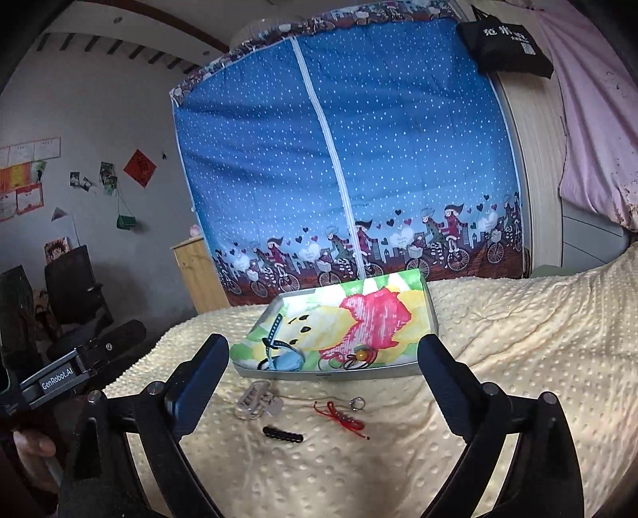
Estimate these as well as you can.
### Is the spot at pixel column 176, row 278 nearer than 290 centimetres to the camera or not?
Yes.

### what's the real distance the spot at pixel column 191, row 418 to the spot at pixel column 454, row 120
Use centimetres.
104.1

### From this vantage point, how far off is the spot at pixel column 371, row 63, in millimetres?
716

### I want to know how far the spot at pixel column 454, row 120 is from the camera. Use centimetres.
69.8

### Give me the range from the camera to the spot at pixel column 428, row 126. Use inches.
29.2

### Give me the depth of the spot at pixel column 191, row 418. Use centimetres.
7.0

